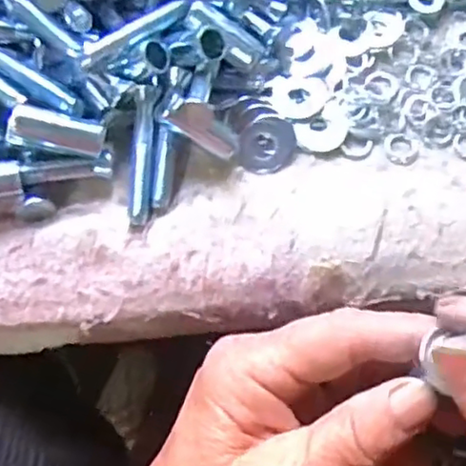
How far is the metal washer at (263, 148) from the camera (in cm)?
26.6
